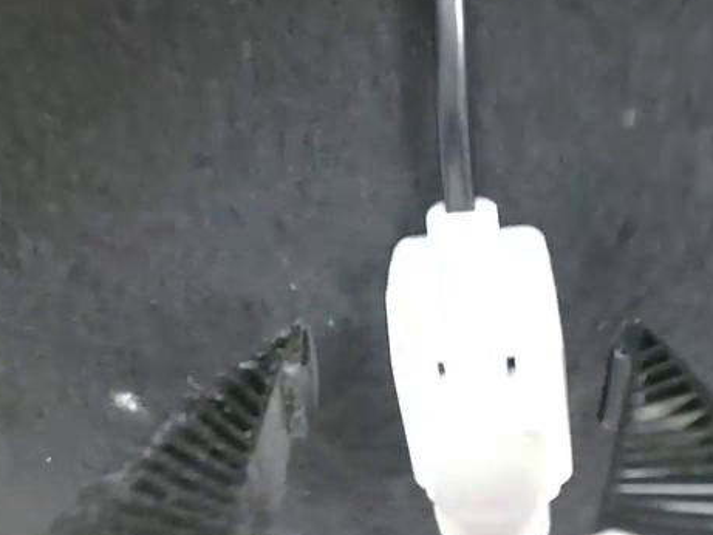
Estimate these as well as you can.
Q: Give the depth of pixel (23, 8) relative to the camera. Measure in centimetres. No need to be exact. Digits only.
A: 12
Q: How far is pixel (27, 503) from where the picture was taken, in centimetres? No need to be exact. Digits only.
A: 17
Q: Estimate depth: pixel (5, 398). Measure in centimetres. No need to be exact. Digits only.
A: 16
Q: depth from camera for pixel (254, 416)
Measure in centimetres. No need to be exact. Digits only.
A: 11
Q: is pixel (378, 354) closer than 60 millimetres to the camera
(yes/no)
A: No
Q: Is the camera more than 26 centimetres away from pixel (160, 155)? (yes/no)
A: No
